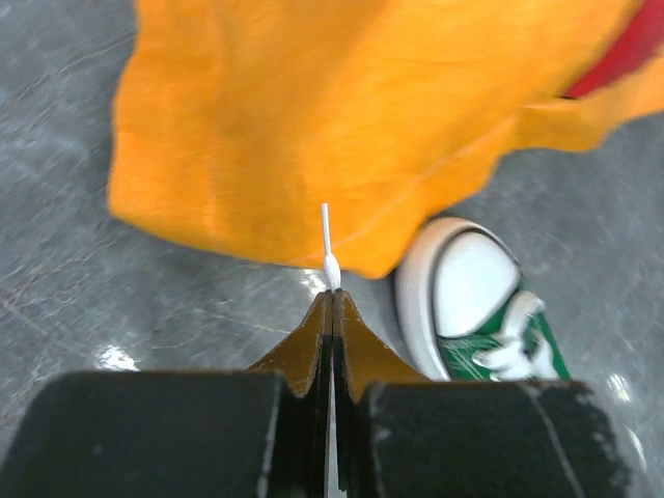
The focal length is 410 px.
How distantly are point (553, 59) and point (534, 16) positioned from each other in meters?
0.030

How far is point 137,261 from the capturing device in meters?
0.202

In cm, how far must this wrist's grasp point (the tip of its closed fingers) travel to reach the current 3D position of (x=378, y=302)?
10.8

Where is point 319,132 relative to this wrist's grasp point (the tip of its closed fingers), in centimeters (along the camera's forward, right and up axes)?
(0.8, -0.6, 6.4)

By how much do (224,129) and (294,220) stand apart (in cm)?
5.1

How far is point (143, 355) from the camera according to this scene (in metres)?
0.202

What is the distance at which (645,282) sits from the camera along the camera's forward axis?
1.170ft

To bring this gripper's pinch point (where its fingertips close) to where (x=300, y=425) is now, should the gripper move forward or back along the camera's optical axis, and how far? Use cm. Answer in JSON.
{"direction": "back", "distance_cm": 10.3}

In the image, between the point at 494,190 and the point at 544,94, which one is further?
the point at 494,190

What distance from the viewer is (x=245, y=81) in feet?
0.564

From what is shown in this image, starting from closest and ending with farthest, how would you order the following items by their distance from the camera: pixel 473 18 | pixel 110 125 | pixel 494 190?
pixel 473 18
pixel 110 125
pixel 494 190

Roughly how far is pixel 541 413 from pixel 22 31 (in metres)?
0.250

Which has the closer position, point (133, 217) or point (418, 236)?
point (133, 217)

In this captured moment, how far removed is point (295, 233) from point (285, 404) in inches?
5.69

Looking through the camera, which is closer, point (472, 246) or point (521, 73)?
point (521, 73)

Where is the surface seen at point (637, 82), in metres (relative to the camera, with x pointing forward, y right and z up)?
(0.245, 0.182, 0.102)

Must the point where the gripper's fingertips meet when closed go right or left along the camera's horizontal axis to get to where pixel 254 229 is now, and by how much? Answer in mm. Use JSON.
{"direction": "left", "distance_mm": 35}

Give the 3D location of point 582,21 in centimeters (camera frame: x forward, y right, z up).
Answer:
(15.9, 9.7, 9.1)

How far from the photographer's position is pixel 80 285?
0.192m

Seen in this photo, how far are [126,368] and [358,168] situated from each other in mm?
149

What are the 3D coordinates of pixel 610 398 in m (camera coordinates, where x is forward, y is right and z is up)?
(0.335, 0.227, -0.124)

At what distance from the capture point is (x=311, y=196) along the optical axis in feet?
0.553

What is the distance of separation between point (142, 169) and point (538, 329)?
0.237 m

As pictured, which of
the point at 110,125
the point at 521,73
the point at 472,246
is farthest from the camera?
the point at 472,246

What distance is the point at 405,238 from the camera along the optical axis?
0.734 ft

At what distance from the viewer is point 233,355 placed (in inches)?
8.62

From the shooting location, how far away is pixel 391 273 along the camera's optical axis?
257 millimetres
